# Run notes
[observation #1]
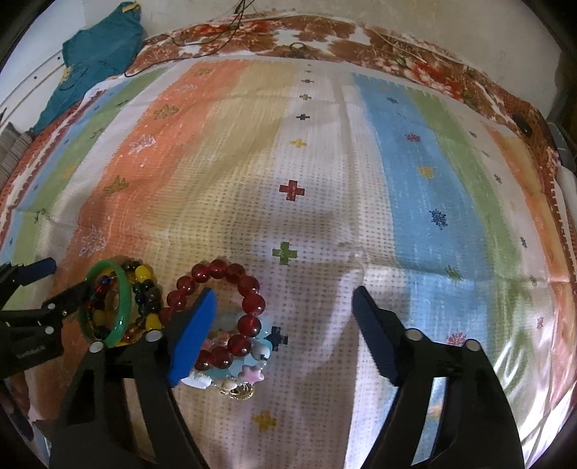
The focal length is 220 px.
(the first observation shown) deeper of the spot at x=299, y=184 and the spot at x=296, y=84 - the spot at x=296, y=84
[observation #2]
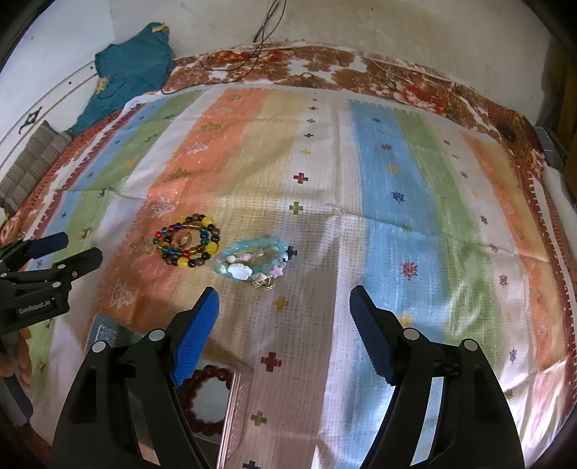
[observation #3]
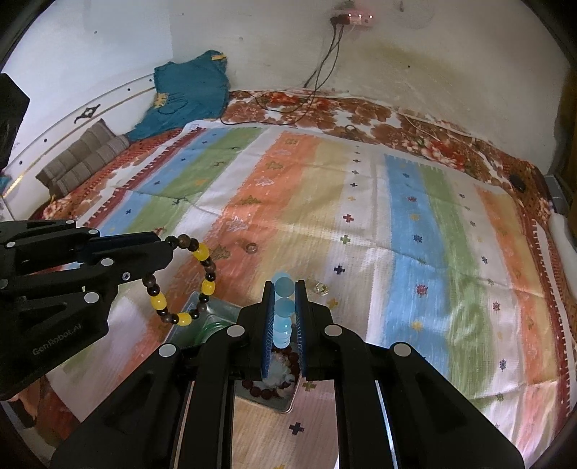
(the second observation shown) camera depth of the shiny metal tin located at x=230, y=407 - 147 mm
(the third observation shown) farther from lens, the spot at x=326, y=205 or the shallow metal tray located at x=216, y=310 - the spot at x=326, y=205
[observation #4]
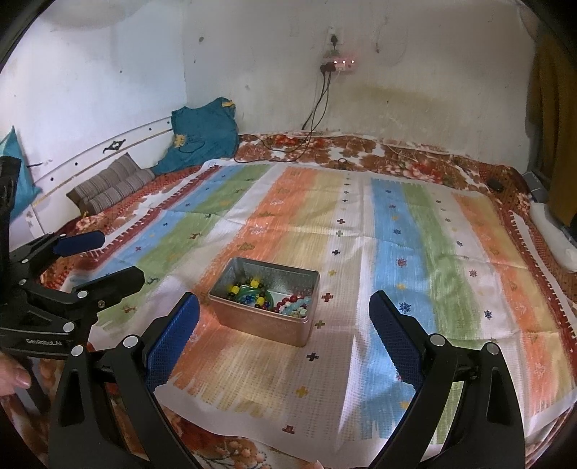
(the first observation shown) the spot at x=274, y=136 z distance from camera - 208 mm
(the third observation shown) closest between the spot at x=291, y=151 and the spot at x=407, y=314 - the spot at x=407, y=314
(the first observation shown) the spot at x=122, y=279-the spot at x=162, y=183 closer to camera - the spot at x=122, y=279
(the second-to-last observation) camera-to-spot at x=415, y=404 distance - 40 mm
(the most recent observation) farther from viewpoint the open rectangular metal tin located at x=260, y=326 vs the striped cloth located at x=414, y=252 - the striped cloth
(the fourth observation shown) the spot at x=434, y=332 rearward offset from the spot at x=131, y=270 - 155 mm
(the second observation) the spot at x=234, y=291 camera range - 215 mm
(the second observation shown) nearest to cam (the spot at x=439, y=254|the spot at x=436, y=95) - the spot at x=439, y=254
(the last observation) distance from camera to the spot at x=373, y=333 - 284 mm
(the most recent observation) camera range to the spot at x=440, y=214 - 553 mm
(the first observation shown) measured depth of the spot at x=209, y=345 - 115 mm
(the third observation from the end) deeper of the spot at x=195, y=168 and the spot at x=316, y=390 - the spot at x=195, y=168
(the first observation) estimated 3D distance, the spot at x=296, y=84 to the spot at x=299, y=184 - 208 mm
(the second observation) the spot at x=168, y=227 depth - 254 mm
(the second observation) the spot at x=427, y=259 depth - 229 mm
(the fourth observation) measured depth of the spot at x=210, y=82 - 1059 mm
